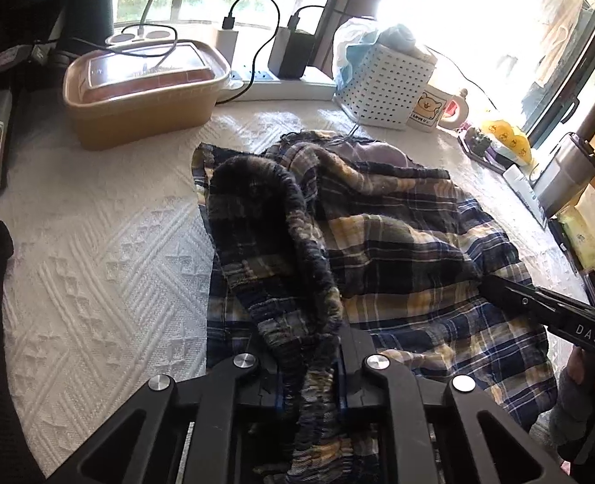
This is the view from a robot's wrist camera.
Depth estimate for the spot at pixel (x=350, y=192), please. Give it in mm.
140

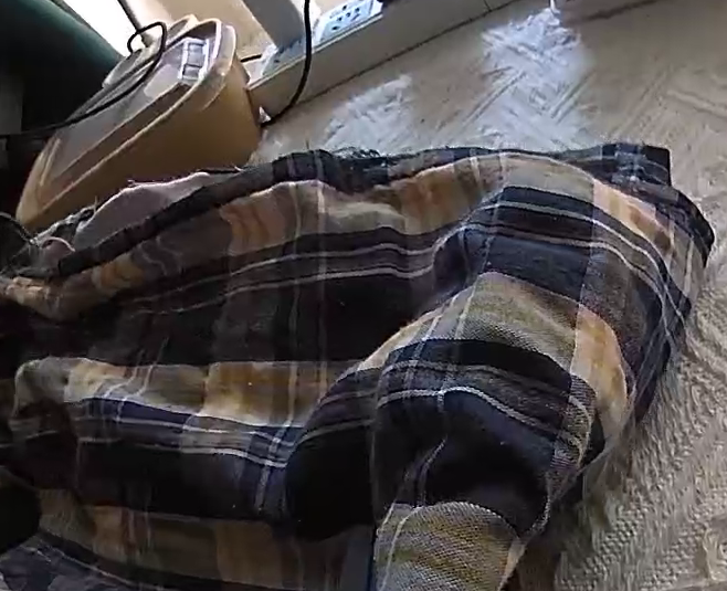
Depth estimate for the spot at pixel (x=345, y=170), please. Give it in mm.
169

